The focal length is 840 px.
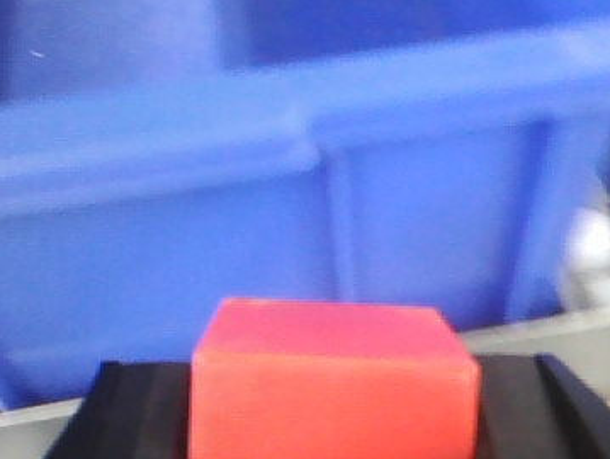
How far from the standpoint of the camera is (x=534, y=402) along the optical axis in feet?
0.332

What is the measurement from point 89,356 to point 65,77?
0.205 meters

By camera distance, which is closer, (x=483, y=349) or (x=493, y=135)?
(x=493, y=135)

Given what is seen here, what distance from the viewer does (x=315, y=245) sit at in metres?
0.293

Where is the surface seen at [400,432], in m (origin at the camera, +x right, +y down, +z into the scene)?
(0.011, 0.024, 0.100)

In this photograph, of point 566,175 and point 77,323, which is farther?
point 77,323

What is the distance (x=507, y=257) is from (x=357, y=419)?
0.767 feet

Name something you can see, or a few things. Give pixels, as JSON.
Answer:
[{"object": "big empty blue bin", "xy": [225, 65]}]

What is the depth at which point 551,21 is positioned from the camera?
30.6 centimetres

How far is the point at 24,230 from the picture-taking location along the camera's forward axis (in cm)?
26.3

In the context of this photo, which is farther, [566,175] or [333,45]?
[333,45]

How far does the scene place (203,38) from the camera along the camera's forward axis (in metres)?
0.491

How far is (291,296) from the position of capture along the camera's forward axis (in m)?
0.318

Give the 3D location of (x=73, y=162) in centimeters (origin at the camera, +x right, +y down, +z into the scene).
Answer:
(-5.8, -1.7, 21.5)

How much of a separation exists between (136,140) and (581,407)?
14.7cm

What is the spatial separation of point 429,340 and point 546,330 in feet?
0.853

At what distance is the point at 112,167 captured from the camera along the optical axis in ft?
0.714

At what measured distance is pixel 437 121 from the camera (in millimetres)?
227
